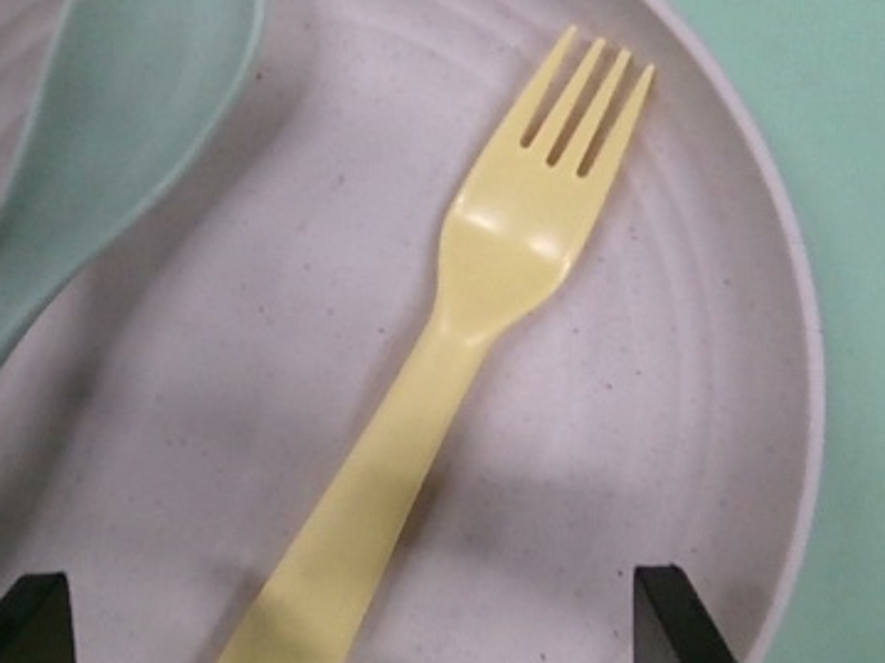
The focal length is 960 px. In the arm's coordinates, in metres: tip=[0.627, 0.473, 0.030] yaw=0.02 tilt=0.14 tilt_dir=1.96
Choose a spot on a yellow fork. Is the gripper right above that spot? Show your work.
Yellow fork: pixel (425, 412)
Spot straight below the gripper: (365, 552)
Offset right in the image ≈ 0.012 m
Offset up in the image ≈ 0.027 m
Image right, in the arm's axes = (cos(yaw), sin(yaw)) = (cos(0.02), sin(0.02)) = (1.000, 0.020)
Image up, in the arm's axes = (-sin(yaw), cos(yaw)) = (-0.020, 1.000)
Move = offset right × image right + offset up × image up = 0.012 × (1.000, 0.020) + 0.027 × (-0.020, 1.000) = (0.011, 0.027) m
New position = tip + move = (0.627, 0.473) + (0.011, 0.027) = (0.638, 0.500) m
Distance to move = √(0.011² + 0.027²) = 0.029 m
Lined up (within 0.02 m)? 0.029 ≥ 0.02, so no
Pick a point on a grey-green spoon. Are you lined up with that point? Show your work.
Grey-green spoon: pixel (43, 227)
Spot straight below the gripper: (365, 552)
Offset right in the image ≈ -0.055 m
Offset up in the image ≈ 0.063 m
Image right, in the arm's axes = (cos(yaw), sin(yaw)) = (cos(0.02), sin(0.02)) = (1.000, 0.020)
Image up, in the arm's axes = (-sin(yaw), cos(yaw)) = (-0.020, 1.000)
Move = offset right × image right + offset up × image up = -0.055 × (1.000, 0.020) + 0.063 × (-0.020, 1.000) = (-0.056, 0.062) m
New position = tip + move = (0.627, 0.473) + (-0.056, 0.062) = (0.571, 0.535) m
Distance to move = √((-0.056)² + 0.062²) = 0.084 m
Lined up (within 0.02 m)? 0.084 ≥ 0.02, so no
